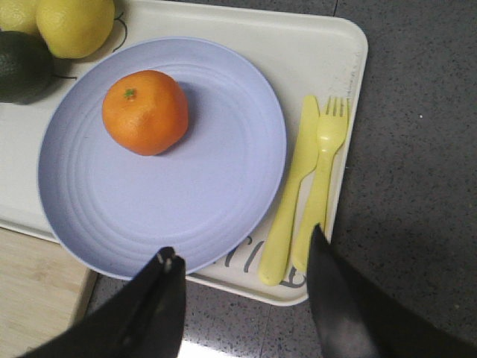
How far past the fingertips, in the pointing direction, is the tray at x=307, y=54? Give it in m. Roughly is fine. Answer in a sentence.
Only counting the approach direction, the tray at x=307, y=54 is forward of the fingertip plane by 0.27 meters.
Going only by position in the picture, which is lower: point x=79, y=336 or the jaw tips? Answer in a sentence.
In the picture, point x=79, y=336 appears lower than the jaw tips.
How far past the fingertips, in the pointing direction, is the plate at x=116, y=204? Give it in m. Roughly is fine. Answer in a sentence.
Only counting the approach direction, the plate at x=116, y=204 is forward of the fingertip plane by 0.21 meters.
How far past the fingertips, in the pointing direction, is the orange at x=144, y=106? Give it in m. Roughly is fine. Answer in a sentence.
Only counting the approach direction, the orange at x=144, y=106 is forward of the fingertip plane by 0.19 meters.
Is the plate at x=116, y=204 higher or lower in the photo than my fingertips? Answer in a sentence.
In the photo, the plate at x=116, y=204 appears higher than the fingertips.
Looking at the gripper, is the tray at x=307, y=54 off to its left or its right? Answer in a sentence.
To grasp the tray at x=307, y=54, the jaws have to slide right.
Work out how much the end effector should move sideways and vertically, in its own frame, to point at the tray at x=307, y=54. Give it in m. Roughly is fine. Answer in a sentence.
In the gripper's frame, pointing the fingers straight at the tray at x=307, y=54 calls for a shift of 0.06 meters right and 0.05 meters up.
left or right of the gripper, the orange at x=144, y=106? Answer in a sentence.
The orange at x=144, y=106 is positioned to the gripper's left.
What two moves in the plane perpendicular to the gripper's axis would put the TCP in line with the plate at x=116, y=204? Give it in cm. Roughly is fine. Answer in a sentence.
The in-plane displacement from the gripper axis to the plate at x=116, y=204 amounts to 11 centimeters left and 8 centimeters down.
